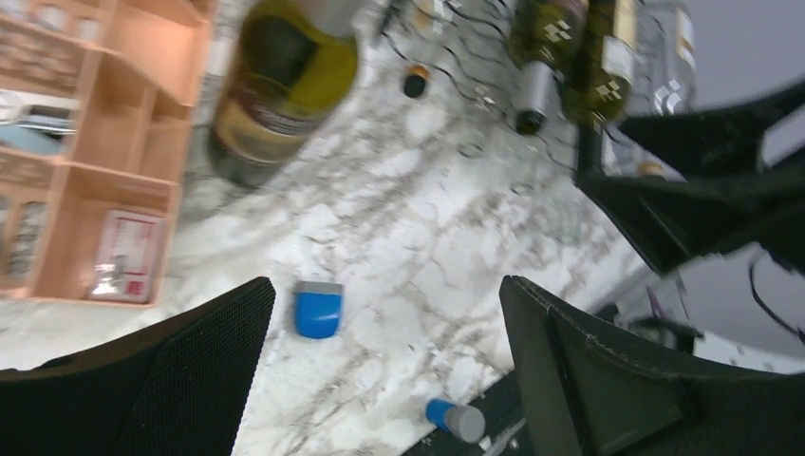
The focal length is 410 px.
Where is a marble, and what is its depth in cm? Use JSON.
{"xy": [389, 218], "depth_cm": 46.4}
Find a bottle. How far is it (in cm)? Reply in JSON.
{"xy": [291, 71], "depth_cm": 21.8}
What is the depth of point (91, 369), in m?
0.067
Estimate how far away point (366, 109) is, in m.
0.470
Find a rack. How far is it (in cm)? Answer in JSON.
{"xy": [110, 54], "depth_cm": 27.0}
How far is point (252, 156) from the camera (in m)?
0.301
